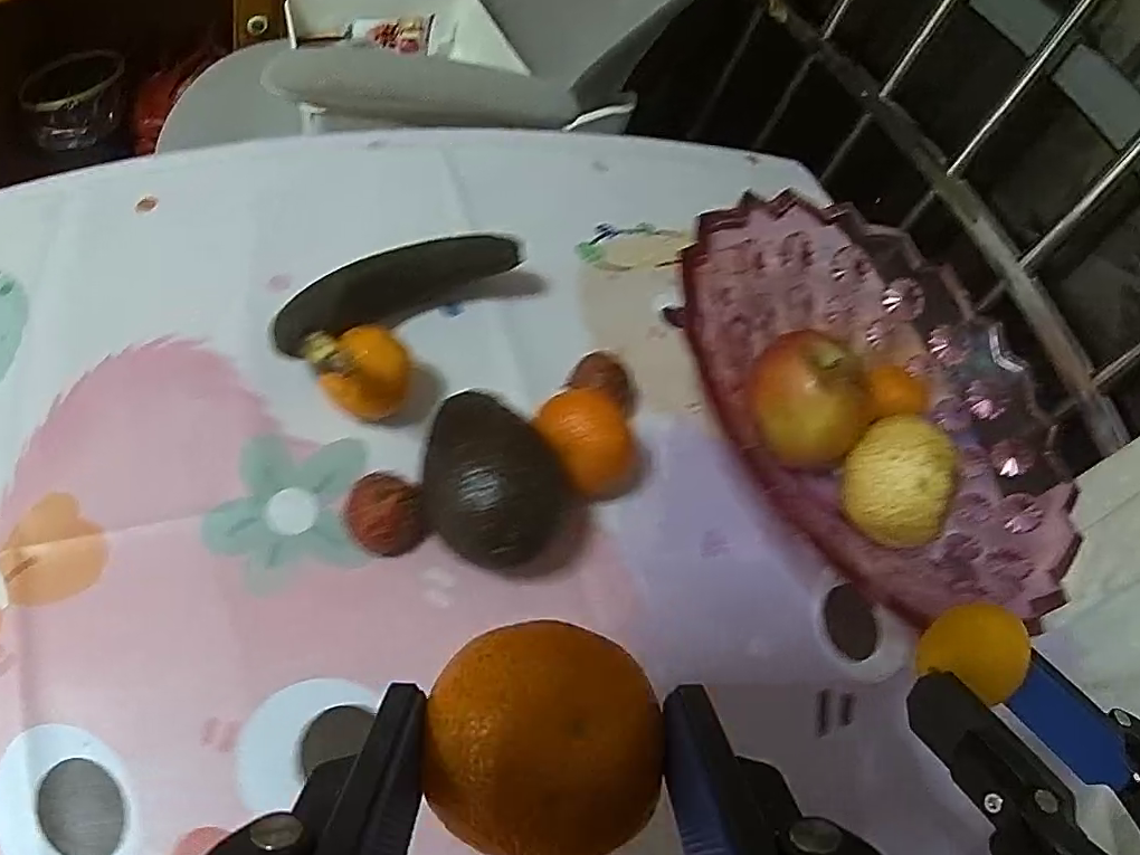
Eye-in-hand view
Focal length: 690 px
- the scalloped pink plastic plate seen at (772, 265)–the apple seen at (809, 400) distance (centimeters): 11.2
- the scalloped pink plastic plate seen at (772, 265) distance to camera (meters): 0.362
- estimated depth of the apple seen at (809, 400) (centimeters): 30.1
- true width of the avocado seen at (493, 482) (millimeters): 60
